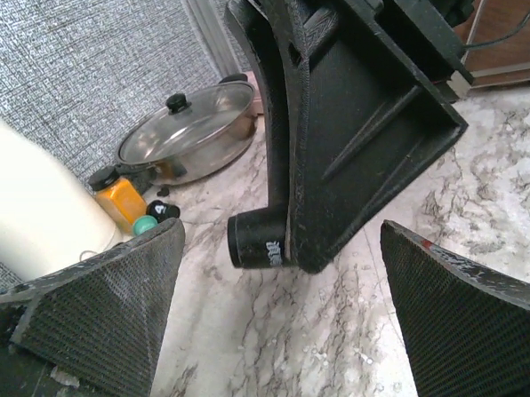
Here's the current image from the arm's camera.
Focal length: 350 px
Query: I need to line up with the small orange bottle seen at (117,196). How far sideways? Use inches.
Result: left: 9.0 in
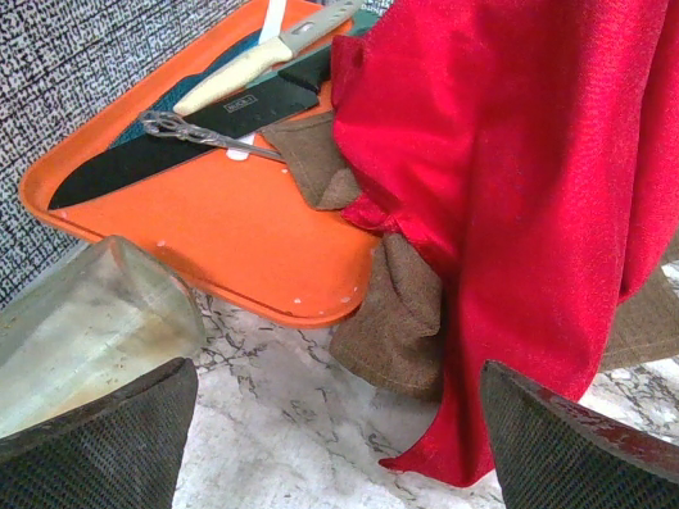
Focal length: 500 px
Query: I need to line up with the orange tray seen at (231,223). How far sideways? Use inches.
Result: left: 2.2 in
